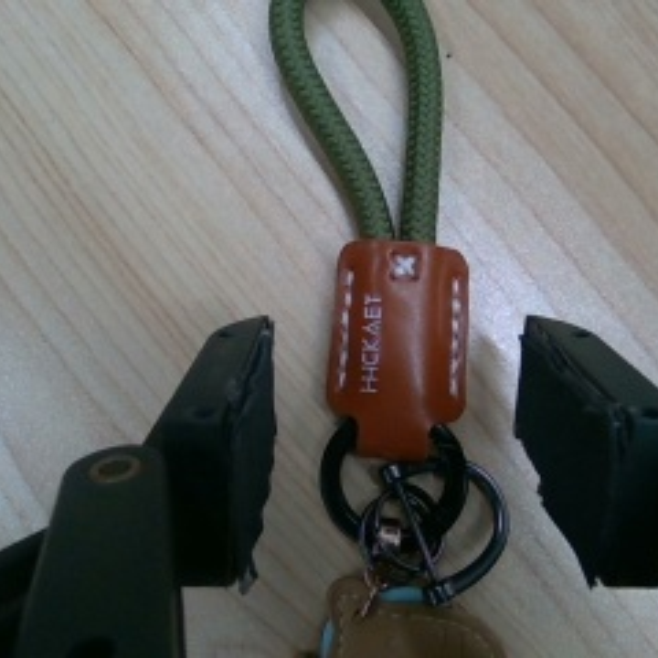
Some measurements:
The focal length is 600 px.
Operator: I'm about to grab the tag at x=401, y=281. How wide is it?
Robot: 2.4cm
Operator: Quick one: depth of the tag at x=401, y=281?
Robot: 10.9cm
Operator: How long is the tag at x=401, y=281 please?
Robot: 3.9cm
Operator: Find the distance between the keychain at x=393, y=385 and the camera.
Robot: 10.7cm
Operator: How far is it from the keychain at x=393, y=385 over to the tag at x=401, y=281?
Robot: 1.9cm
